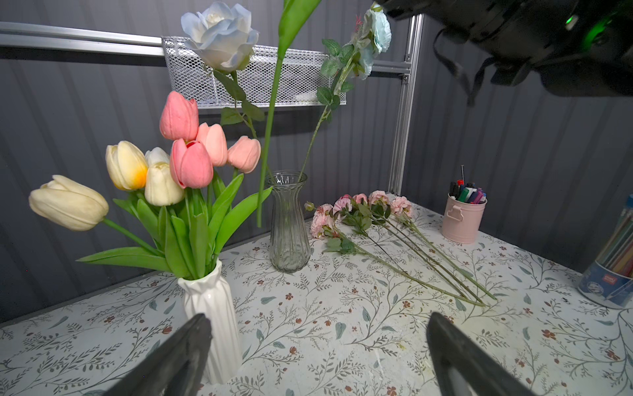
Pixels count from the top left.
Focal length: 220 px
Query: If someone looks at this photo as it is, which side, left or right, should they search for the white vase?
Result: Left.
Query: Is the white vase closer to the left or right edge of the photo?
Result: Left.
